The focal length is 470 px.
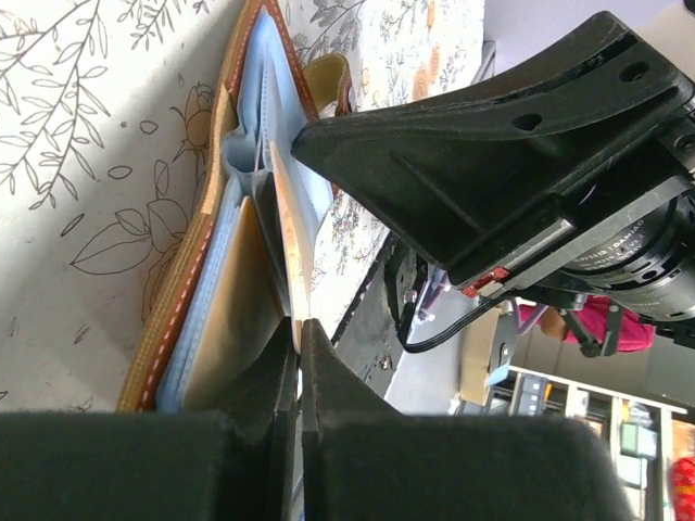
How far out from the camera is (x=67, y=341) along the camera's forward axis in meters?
0.109

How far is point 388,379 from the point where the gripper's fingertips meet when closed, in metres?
0.240

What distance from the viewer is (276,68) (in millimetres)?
161

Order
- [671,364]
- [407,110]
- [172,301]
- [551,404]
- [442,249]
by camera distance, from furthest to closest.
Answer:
[551,404], [671,364], [442,249], [407,110], [172,301]

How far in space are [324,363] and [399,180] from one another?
0.327ft

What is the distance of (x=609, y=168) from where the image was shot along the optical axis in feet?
0.560

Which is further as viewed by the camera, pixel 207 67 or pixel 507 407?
pixel 507 407

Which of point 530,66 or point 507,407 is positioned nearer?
point 530,66

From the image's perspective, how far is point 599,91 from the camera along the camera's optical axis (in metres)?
0.157

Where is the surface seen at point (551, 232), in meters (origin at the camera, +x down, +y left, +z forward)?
(-0.010, -0.073, 0.176)

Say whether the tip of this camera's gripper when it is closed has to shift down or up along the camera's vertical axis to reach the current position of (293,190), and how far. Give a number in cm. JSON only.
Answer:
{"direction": "up", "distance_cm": 4.6}

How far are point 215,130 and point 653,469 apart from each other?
13.273ft

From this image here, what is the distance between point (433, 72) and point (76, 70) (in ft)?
1.033

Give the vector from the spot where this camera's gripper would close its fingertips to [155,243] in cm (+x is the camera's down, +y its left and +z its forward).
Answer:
(-2.5, 4.1, -1.7)

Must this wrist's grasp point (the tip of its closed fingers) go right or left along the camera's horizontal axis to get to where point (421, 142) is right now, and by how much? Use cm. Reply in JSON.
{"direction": "right", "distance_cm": 4.1}

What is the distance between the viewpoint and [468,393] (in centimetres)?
80.0

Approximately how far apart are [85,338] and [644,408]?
14.253 feet

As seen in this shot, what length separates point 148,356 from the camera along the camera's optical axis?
0.094 metres

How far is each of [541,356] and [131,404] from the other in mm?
4853

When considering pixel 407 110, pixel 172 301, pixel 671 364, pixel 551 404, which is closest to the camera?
pixel 172 301

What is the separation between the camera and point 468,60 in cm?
47.5

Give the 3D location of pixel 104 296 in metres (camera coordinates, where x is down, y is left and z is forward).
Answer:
(0.010, 0.064, 0.117)

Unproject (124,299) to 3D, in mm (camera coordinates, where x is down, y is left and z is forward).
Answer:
(11, 62, 124)

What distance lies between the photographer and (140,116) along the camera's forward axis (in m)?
0.119

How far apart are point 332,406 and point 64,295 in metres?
0.073

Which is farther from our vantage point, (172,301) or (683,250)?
(683,250)

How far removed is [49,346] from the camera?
0.344 feet
